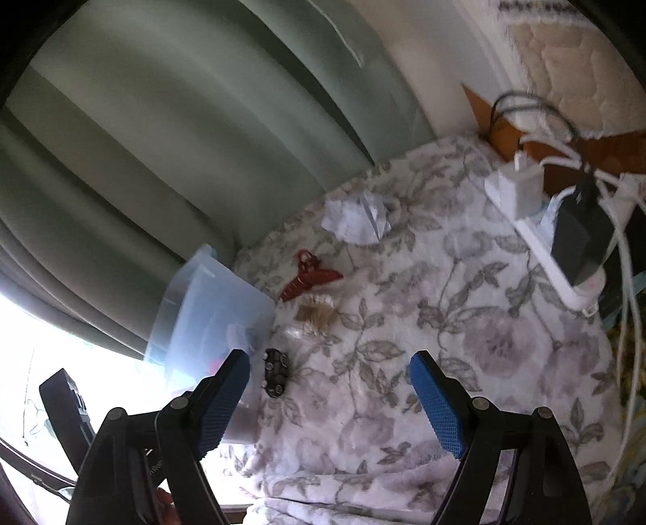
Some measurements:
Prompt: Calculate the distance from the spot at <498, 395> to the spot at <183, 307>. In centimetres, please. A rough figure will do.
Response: 36

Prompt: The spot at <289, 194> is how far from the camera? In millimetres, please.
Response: 491

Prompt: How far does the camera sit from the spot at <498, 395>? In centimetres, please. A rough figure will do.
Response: 16

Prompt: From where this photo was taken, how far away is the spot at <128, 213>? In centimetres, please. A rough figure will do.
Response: 43

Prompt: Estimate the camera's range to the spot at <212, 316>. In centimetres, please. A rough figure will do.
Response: 33

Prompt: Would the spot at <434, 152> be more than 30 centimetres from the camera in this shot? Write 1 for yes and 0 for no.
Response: 1

